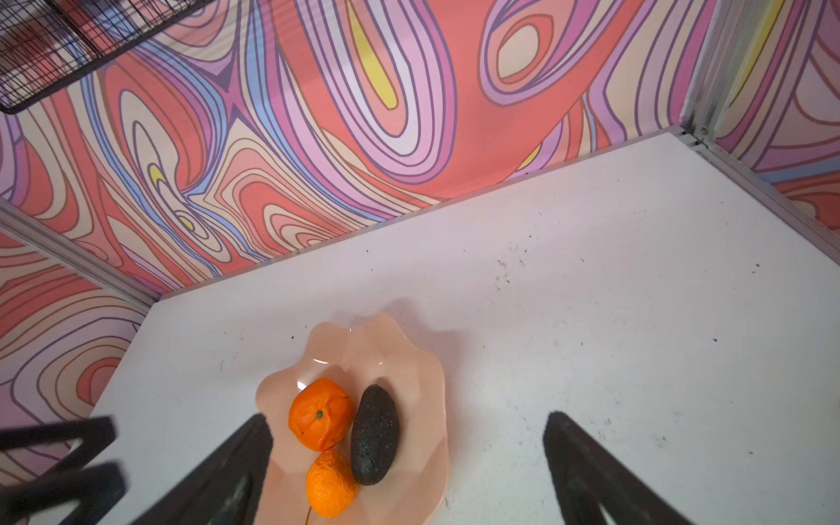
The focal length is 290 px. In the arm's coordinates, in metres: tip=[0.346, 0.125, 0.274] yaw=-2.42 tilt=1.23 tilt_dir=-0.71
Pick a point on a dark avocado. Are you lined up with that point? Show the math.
Dark avocado: pixel (374, 436)
Where the gripper would land, going straight down: (502, 506)
Gap right in the image ~ -0.111 m
Gap up in the image ~ 0.054 m
Image right, in the arm's axes = (cos(yaw), sin(yaw)) = (cos(-2.42), sin(-2.42)) = (-0.751, -0.661)
Image up, in the arm's axes = (-sin(yaw), cos(yaw)) = (0.661, -0.751)
Move = gap right * image right + gap up * image up = -0.111 * (-0.751, -0.661) + 0.054 * (0.661, -0.751) = (0.119, 0.033) m
Target = tip + move = (0.346, 0.125) + (0.119, 0.033) = (0.465, 0.158) m
Distance to move = sqrt(0.119**2 + 0.033**2) = 0.123 m
Lined up (within 0.02 m)? 0.123 >= 0.02, so no
